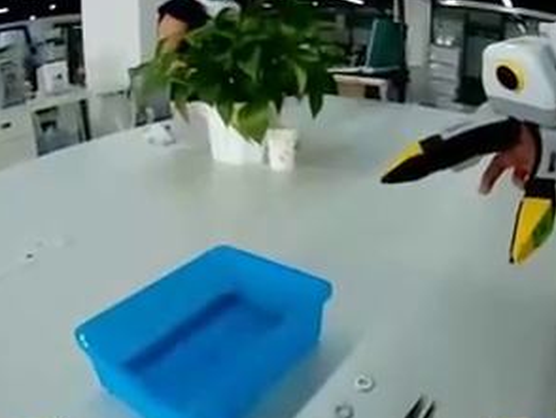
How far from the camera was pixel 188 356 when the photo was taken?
0.976 ft

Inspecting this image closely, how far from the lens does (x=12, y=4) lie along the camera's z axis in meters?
4.053

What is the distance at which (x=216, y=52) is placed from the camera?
2.179ft

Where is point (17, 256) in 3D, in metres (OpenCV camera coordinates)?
(-0.348, 0.055, 0.451)

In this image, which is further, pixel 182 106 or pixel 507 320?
pixel 182 106

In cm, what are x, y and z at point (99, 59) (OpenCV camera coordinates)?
(-180.4, -157.0, 360.3)

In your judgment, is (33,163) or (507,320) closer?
(507,320)

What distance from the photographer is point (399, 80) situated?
1.830 m

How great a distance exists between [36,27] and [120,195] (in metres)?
5.220

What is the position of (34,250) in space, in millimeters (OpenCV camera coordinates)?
(-328, 49, 466)

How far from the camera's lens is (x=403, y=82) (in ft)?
6.011

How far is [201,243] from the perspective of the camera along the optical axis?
1.596 ft

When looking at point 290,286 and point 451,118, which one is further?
point 451,118

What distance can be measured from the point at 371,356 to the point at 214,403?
5.73 inches

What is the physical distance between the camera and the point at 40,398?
0.803ft

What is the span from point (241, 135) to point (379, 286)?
1.550ft

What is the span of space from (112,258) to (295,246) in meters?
0.222

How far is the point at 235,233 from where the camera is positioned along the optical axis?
0.508 meters

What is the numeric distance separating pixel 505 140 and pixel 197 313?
1.026ft

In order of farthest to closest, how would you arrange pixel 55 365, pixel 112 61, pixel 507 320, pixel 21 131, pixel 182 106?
pixel 112 61, pixel 21 131, pixel 182 106, pixel 507 320, pixel 55 365

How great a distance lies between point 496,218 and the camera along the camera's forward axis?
55.7 centimetres

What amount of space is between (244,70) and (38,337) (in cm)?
47.2

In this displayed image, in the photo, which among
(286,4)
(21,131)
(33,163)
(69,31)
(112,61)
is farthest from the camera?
(69,31)
